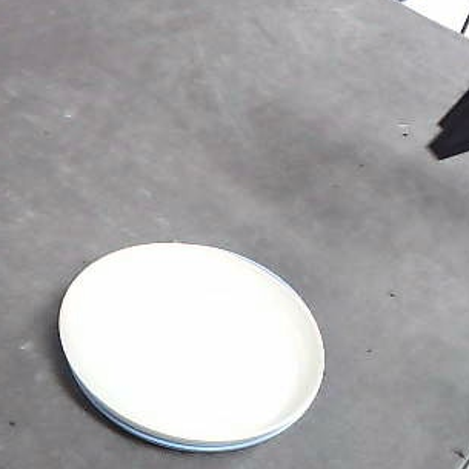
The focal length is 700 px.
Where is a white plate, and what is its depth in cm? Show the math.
Pixel: (189, 343)
Endpoints: (63, 346), (322, 346)
Size in the image = 322 − 63 = 259 px
Real size ≈ 19.8 cm
Distance from the camera = focal length × real size / size in the image = 700 × 19.8 / 259 = 53.5 cm
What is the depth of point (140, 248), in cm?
58.3
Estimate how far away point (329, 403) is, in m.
0.543
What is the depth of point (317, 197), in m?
0.703
